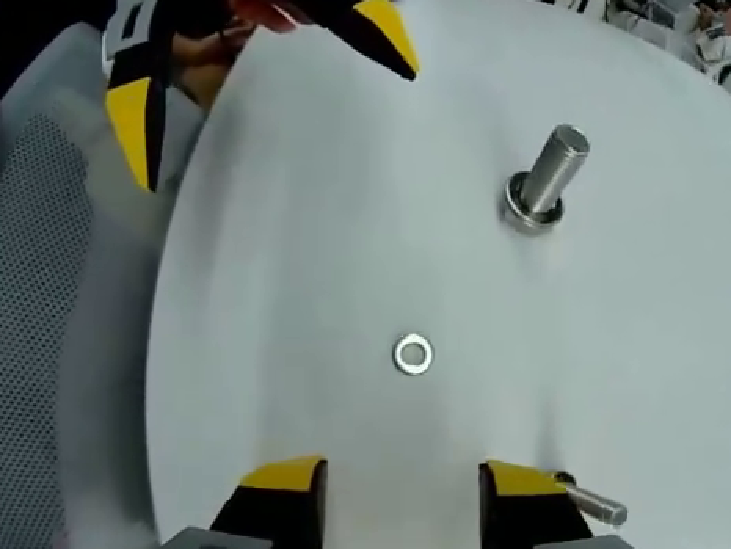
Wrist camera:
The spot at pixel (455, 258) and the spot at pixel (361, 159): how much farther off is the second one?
Approximately 3.0 centimeters
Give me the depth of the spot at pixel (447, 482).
Approximately 12.9 centimeters
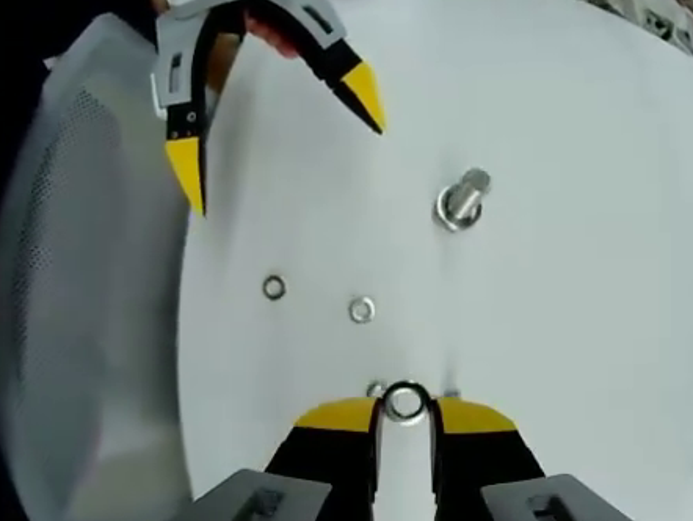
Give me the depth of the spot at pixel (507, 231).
Approximately 25.3 centimeters
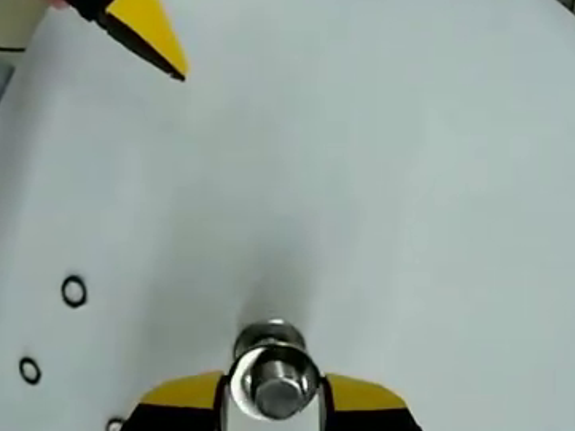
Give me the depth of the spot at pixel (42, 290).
Approximately 16.2 centimeters
